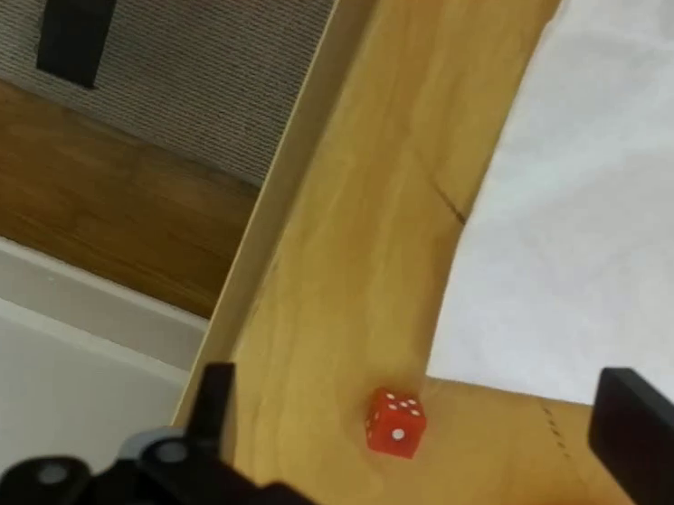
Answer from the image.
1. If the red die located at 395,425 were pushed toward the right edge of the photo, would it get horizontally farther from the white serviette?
no
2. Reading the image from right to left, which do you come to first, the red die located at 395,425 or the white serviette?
the white serviette
